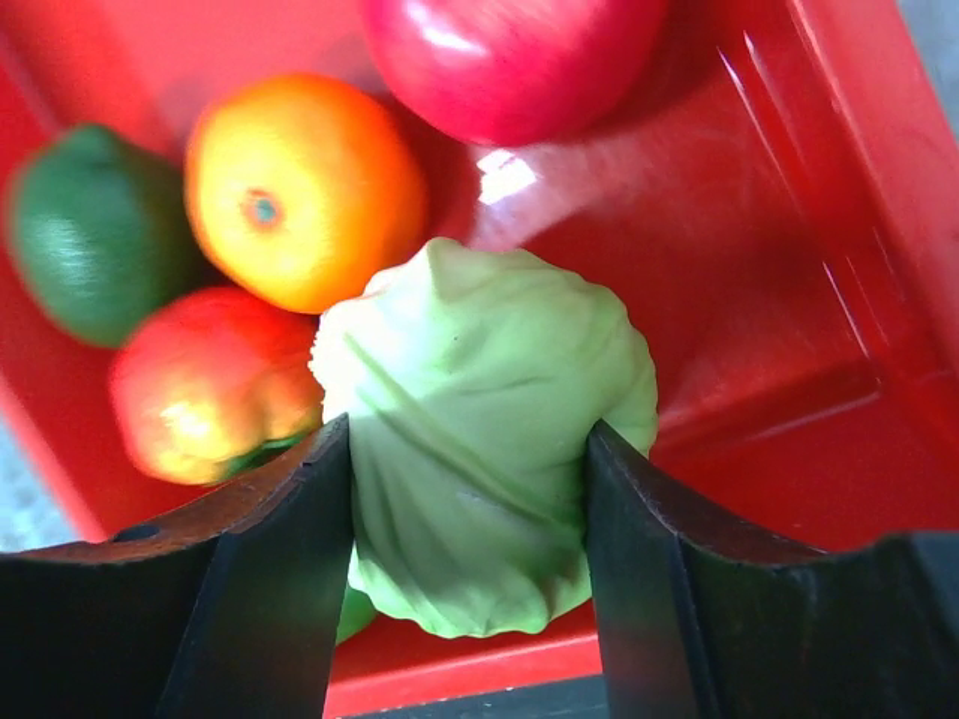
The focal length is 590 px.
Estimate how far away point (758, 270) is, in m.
0.182
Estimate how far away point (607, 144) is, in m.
0.186
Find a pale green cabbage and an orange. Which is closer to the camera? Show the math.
Pale green cabbage: at (474, 367), depth: about 12.0 cm
Orange: at (307, 186), depth: about 16.5 cm
Depths: 12.0 < 16.5
Answer: pale green cabbage
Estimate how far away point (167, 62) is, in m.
0.233
